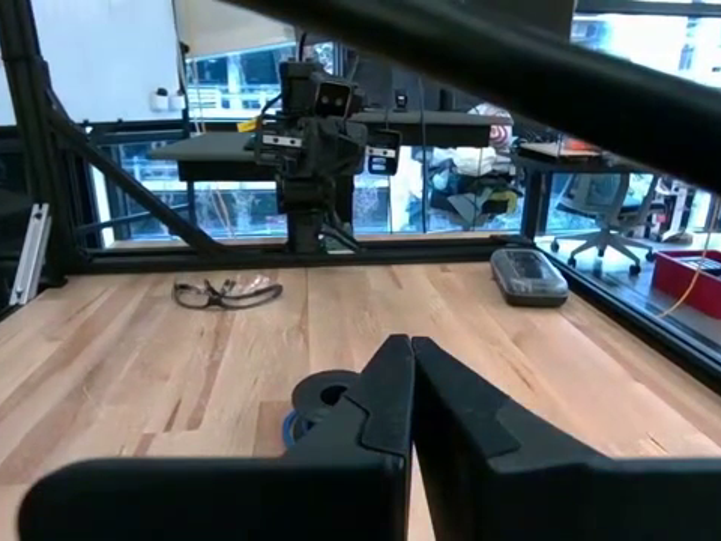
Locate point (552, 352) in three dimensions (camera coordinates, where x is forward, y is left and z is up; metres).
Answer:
(0.505, -0.201, -0.086)

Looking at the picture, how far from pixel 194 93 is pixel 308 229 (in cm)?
302.7

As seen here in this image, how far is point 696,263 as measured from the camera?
2.781 metres

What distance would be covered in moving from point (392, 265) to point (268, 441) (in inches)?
17.73

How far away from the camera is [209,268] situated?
75.8 cm

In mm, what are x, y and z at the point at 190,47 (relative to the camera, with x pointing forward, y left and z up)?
(3287, 1157, 1516)

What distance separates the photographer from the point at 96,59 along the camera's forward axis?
9.076 ft

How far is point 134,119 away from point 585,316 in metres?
3.137

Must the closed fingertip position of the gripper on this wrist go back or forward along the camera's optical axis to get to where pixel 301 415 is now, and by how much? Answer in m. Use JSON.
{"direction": "forward", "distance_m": 0.243}

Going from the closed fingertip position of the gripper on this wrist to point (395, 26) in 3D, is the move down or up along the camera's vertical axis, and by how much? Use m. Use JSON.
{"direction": "up", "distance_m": 0.048}

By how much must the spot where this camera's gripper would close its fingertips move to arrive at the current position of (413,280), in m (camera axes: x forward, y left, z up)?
(0.604, -0.067, 0.005)

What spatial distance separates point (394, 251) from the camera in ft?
2.622

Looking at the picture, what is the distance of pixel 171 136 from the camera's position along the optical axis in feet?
10.671

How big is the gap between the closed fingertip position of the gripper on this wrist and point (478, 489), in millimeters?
50

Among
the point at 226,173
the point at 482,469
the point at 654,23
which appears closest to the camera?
the point at 482,469

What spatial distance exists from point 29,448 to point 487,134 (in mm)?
983

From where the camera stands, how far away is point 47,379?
45.6 centimetres

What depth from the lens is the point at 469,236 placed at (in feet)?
2.917

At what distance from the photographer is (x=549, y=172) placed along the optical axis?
7.503 ft

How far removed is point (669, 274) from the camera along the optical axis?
286.2cm

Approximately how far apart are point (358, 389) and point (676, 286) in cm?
327.0

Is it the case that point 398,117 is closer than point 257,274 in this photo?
No

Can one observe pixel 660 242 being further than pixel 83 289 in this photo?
Yes

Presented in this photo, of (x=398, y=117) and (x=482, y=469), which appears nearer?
(x=482, y=469)

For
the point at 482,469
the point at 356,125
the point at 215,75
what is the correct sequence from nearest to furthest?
the point at 482,469 → the point at 356,125 → the point at 215,75

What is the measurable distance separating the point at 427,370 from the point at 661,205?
4.301 meters

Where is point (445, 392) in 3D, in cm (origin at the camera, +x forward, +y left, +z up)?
(7.5, -1.3, -1.9)
